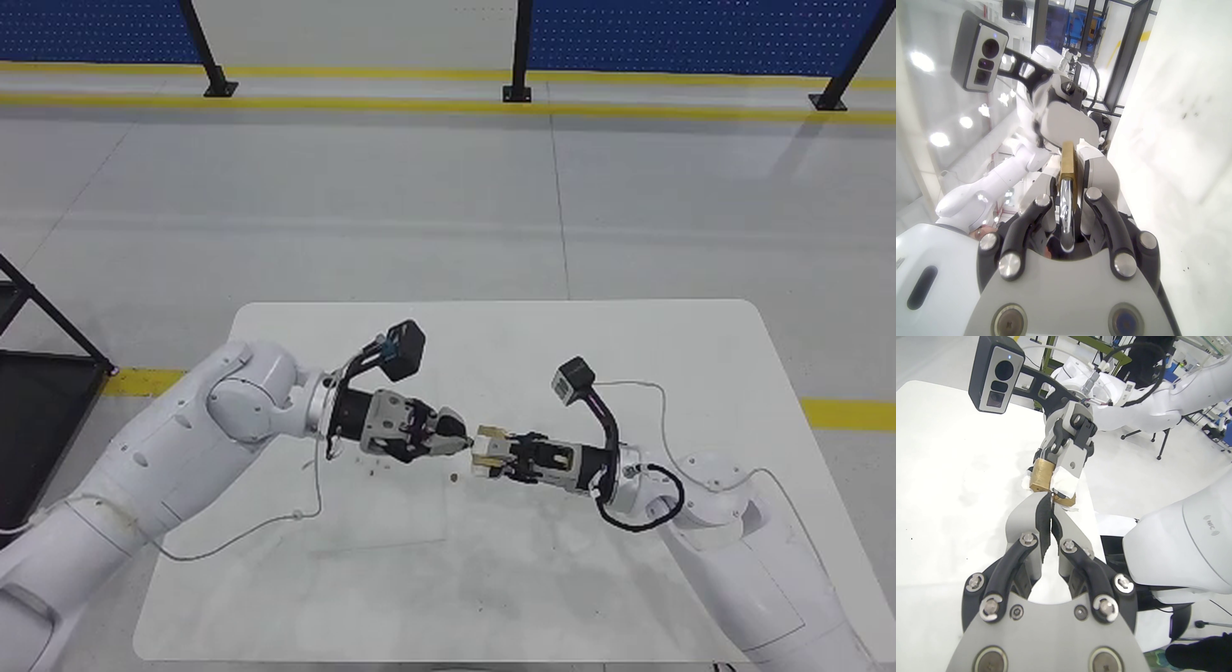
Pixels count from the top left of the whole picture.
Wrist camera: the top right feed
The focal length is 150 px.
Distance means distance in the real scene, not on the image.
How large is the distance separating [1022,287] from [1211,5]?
0.428 m

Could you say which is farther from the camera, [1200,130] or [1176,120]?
[1176,120]

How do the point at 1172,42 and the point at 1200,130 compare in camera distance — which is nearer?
the point at 1200,130

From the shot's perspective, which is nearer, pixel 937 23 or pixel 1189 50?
pixel 1189 50

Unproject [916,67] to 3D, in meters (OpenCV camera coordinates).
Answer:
(-2.840, -1.905, 2.711)

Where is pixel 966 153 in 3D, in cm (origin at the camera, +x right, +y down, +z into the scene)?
(-291.3, -43.6, 460.6)

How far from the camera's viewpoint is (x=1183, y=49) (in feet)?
0.843

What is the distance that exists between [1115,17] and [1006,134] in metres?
4.593

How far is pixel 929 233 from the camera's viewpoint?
33.1 cm

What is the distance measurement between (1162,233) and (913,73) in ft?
14.254

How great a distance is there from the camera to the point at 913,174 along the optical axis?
338.0 centimetres

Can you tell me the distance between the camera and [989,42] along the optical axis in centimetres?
13.1

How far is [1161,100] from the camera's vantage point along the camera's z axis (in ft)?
1.039

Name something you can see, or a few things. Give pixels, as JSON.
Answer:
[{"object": "chrome shackle", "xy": [1066, 203]}, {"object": "brass padlock", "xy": [1069, 159]}]

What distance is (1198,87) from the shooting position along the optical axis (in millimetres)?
221

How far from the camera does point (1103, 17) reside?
3354 mm

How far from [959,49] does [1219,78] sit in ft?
1.070

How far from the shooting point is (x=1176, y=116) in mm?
267
